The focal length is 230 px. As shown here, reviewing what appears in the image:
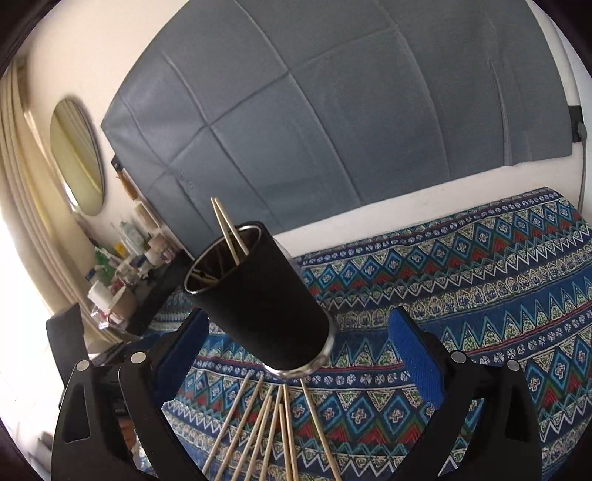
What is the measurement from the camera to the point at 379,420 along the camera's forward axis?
0.524ft

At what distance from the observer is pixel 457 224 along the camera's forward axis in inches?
10.97

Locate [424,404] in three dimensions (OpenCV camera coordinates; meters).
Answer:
(0.120, 0.147, 0.149)

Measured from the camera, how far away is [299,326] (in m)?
0.227

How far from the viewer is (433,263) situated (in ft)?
0.891

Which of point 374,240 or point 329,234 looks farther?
point 329,234

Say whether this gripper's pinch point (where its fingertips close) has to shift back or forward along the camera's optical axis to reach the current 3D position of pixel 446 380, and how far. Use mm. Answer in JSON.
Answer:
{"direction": "back", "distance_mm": 73}

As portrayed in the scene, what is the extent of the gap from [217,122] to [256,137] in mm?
96

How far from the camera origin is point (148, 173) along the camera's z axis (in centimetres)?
54.6

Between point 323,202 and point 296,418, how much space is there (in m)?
0.400

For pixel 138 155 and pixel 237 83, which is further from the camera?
pixel 138 155

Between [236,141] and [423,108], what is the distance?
368mm

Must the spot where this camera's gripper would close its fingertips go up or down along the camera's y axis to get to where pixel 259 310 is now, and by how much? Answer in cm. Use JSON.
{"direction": "down", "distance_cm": 2.1}

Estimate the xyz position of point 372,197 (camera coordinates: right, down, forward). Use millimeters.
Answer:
(156, -99, 438)

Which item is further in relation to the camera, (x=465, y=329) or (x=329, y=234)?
(x=329, y=234)

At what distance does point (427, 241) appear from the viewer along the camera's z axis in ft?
0.982

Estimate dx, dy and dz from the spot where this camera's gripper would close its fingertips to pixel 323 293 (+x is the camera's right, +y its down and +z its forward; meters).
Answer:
(0.041, 0.035, 0.210)

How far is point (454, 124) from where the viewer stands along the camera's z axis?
28.7cm

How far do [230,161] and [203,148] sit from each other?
0.076 metres

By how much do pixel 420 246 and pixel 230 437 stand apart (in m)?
0.378

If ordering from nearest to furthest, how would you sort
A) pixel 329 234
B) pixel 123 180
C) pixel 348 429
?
pixel 348 429 → pixel 329 234 → pixel 123 180

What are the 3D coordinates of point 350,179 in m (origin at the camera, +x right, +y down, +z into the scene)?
(0.109, -0.131, 0.424)

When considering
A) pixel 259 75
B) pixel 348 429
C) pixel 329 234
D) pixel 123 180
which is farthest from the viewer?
pixel 123 180

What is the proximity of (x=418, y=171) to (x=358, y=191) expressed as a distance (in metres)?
0.130

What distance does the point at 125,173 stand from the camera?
57.0 cm

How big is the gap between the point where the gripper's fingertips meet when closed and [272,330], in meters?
0.096

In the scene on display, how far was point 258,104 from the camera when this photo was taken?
36.6 centimetres
